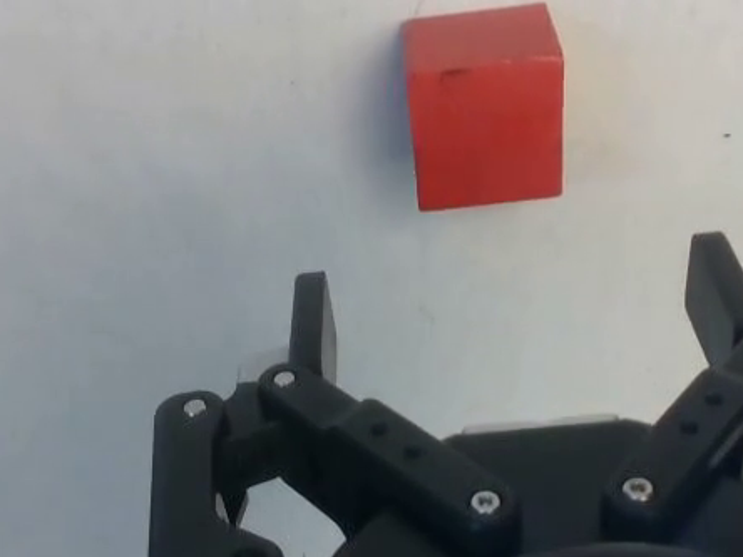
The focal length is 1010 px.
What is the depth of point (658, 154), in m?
0.392
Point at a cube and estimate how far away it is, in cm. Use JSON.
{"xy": [486, 71], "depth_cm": 31.9}
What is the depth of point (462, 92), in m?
0.323
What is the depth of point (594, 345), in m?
0.449
